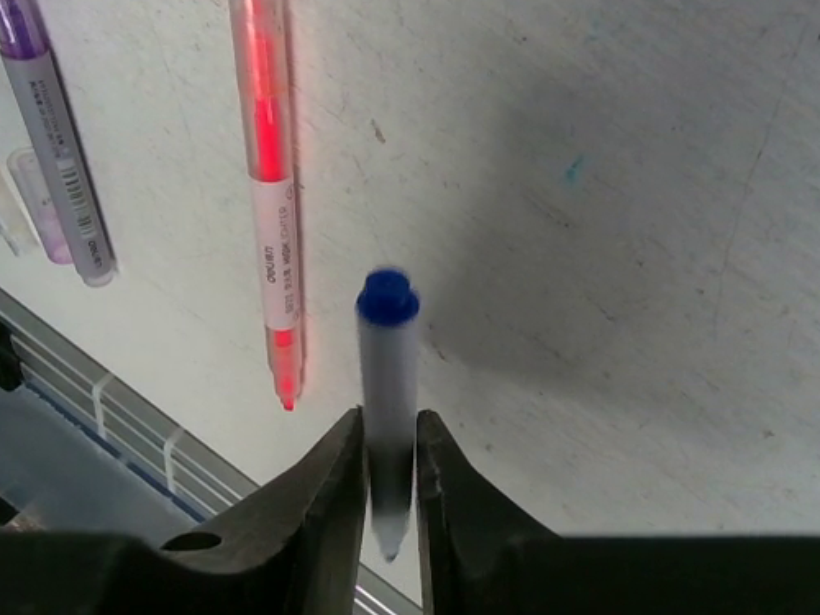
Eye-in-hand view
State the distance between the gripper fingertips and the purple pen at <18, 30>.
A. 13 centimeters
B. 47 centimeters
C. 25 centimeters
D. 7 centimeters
A
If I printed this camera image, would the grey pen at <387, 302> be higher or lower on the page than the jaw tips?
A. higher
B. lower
A
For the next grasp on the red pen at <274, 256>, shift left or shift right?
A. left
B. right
A
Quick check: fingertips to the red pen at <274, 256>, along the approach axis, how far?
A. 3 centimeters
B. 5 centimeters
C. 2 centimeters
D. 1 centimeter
A
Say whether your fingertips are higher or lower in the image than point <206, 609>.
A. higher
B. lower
A
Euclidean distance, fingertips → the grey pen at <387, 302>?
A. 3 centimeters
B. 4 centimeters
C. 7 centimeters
C
